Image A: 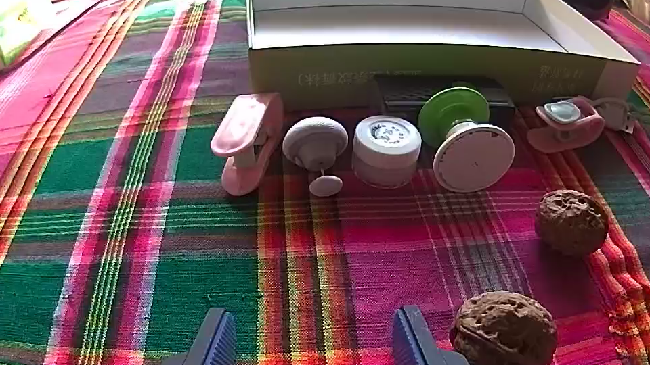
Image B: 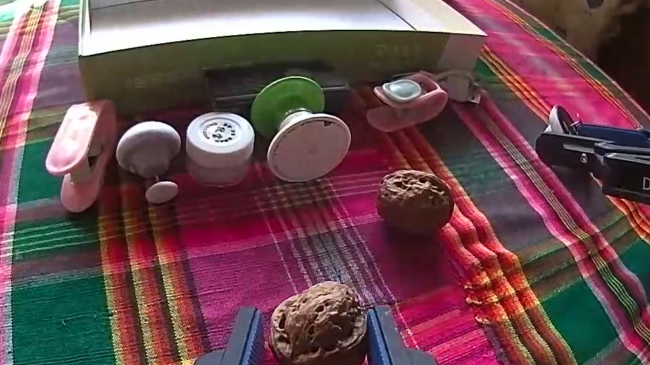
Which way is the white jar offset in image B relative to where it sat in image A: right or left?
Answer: left
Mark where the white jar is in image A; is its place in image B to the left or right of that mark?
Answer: left
